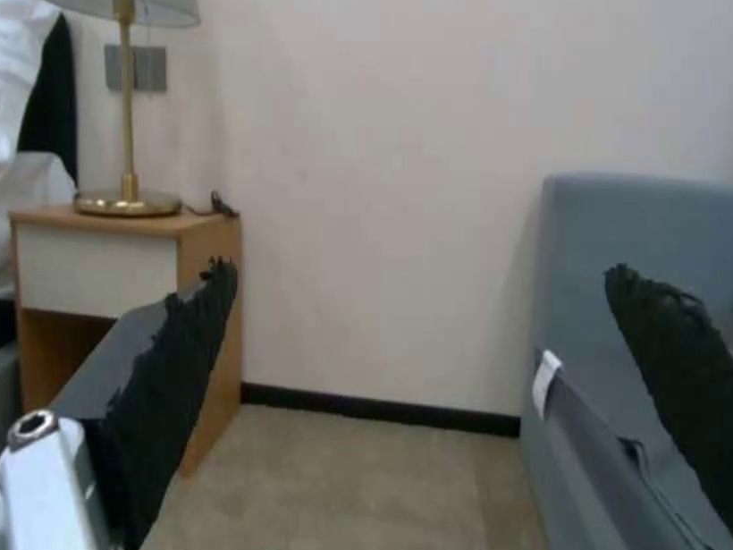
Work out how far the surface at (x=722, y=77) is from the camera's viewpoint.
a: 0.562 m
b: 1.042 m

b

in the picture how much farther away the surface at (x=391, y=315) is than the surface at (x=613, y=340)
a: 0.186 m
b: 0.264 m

b

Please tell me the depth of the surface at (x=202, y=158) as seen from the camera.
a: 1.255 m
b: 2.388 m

a

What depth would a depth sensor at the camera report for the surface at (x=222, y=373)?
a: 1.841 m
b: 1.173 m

b

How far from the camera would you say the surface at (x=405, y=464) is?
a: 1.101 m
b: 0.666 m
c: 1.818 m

a

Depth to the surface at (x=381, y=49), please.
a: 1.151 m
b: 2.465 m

a

